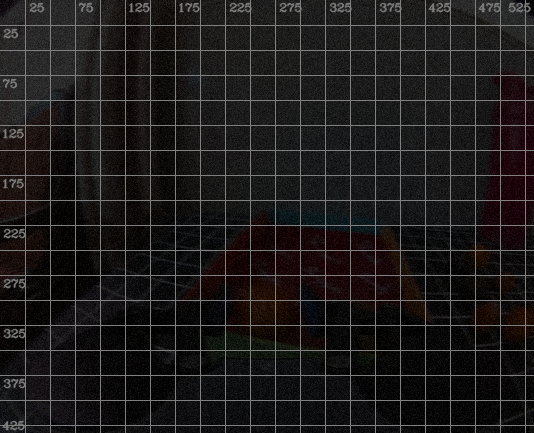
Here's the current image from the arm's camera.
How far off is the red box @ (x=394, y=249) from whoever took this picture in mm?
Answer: 240
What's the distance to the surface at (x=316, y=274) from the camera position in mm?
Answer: 292
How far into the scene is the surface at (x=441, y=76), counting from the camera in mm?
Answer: 358
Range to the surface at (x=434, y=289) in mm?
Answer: 252
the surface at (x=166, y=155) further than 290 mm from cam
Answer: Yep.
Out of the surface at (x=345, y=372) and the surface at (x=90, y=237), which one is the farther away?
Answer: surface at (x=90, y=237)
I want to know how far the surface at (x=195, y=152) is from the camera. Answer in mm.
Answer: 543
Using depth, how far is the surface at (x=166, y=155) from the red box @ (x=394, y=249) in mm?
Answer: 537
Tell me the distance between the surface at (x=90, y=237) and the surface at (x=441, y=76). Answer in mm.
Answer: 862
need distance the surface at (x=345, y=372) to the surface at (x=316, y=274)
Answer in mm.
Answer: 239
